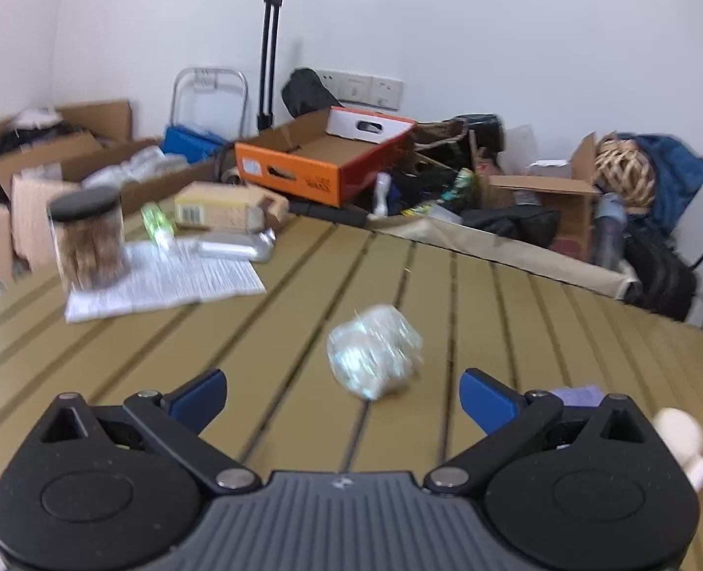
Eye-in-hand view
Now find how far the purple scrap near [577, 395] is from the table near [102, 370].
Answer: approx. 37.6 cm
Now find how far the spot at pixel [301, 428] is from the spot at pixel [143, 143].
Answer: approx. 117.1 cm
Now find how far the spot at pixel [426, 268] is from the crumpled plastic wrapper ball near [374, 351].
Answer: approx. 24.5 cm
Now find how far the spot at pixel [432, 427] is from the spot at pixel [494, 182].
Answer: approx. 50.1 cm
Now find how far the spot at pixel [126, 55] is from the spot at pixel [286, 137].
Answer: approx. 94.5 cm
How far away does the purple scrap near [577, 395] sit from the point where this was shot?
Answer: approx. 24.5 cm
